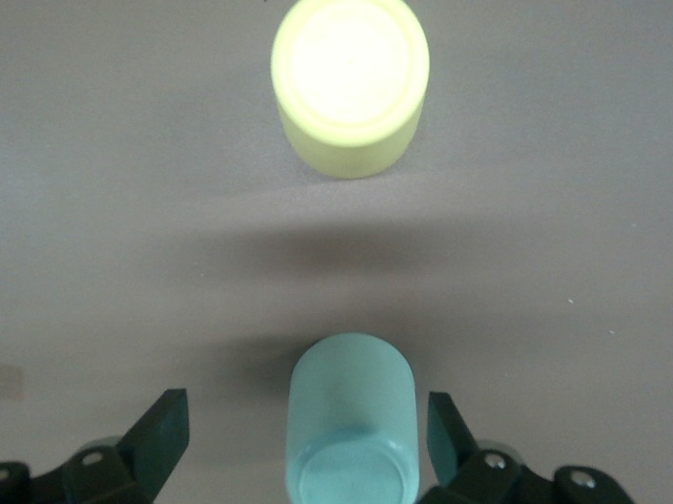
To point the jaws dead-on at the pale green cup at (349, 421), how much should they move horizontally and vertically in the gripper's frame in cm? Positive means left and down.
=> [-1.5, 0.9]
